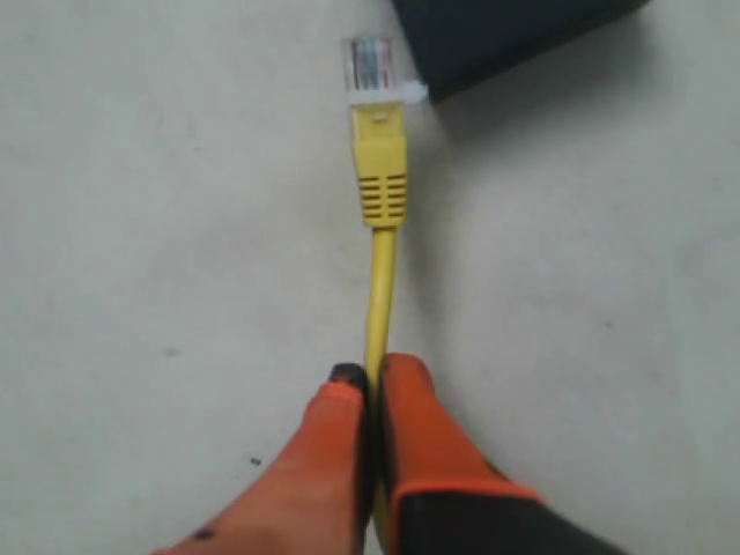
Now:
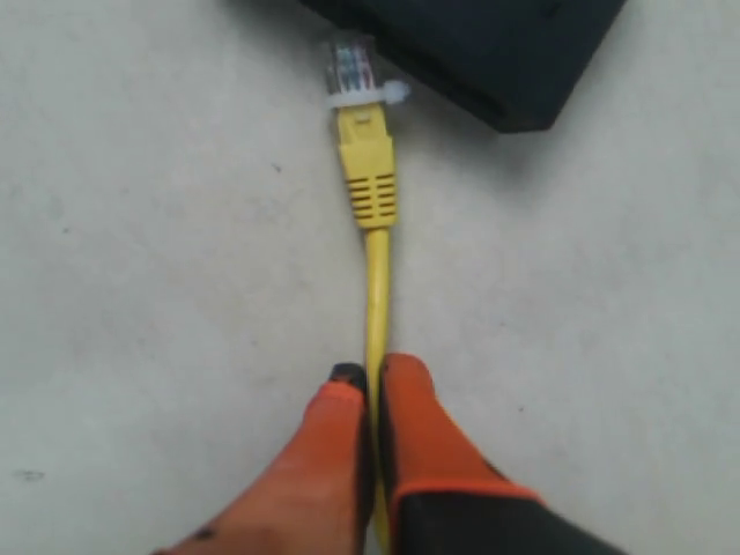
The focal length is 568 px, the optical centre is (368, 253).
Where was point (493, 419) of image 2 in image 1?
[574, 329]
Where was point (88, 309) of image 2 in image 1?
[210, 218]
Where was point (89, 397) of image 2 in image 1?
[213, 290]
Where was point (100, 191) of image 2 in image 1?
[216, 121]
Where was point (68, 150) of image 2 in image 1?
[193, 90]
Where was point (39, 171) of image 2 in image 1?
[173, 108]
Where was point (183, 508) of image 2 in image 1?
[287, 390]
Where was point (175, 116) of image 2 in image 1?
[269, 54]
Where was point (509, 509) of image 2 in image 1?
on the gripper
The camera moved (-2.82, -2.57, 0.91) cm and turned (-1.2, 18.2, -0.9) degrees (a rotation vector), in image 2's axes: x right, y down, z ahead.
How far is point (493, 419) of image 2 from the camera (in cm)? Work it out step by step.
In image 1: (574, 329)
Lens distortion: small
Without the rotation = (574, 329) rotated by (1.2, -18.2, 0.9) degrees = (384, 314)
Disparity in x = 384 − 493 = -109 px
Pixels from centre = 384 − 368 = 16 px
Depth = (focal length × move right − pixels from centre × move ahead) / disparity = (568 × (-2.82) − 16 × 0.91) / (-109) = (-1601.76 − 14.56) / (-109) = -1616.32 / (-109) = 14.8 cm
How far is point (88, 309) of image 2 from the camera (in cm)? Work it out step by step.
In image 1: (210, 218)
Lens distortion: small
Without the rotation = (210, 218) rotated by (1.2, -18.2, 0.9) degrees = (-11, 195)
Disparity in y = 195 − 309 = -114 px
Pixels from centre = 195 − 253 = -58 px
Depth = (focal length × move down − pixels from centre × move ahead) / disparity = (568 × (-2.57) − (-58) × 0.91) / (-114) = (-1459.76 − (-52.78)) / (-114) = -1406.98 / (-114) = 12.3 cm
